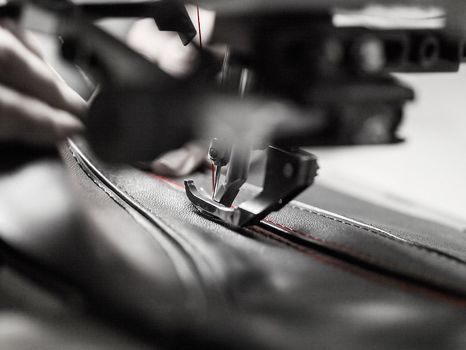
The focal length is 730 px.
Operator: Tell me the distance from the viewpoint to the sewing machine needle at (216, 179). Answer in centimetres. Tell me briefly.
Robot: The sewing machine needle at (216, 179) sits about 22.5 cm away.
